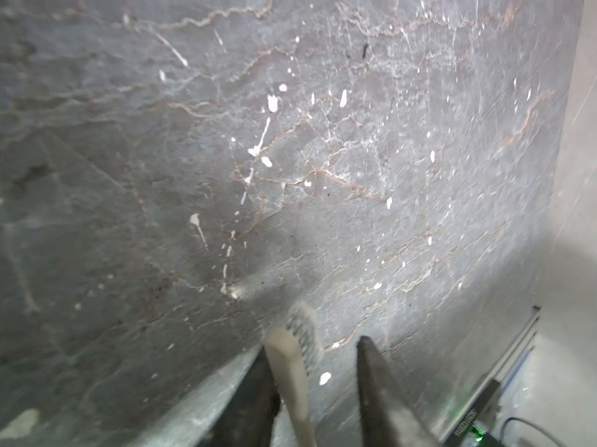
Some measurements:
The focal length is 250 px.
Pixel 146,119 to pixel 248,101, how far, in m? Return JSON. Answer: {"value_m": 0.032}
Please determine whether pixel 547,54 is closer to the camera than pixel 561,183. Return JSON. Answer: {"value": true}
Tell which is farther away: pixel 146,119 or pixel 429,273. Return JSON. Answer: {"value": "pixel 429,273"}
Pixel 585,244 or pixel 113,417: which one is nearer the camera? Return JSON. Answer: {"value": "pixel 113,417"}
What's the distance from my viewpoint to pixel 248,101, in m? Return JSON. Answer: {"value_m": 0.090}
